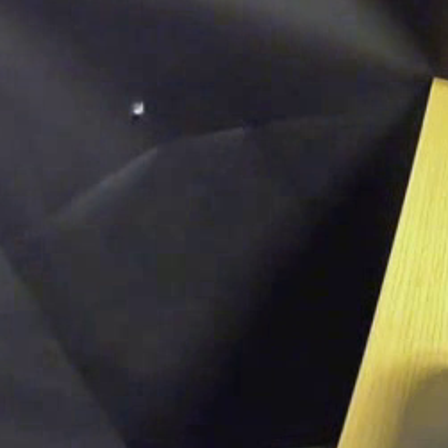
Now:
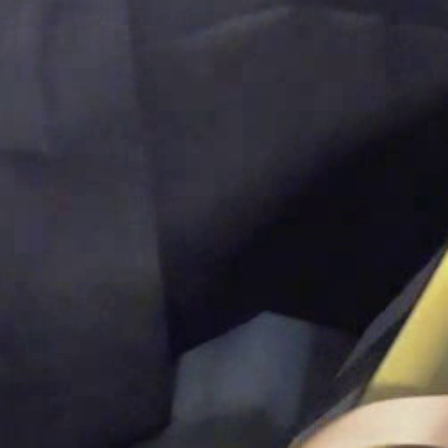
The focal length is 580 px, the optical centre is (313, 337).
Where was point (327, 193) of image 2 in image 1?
[276, 315]
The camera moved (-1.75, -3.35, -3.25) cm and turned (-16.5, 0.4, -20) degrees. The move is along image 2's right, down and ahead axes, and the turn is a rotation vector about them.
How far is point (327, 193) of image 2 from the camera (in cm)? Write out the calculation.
Same point in image 1: (276, 315)
Lens distortion: too large to triangulate
Depth ≈ 63.1 cm
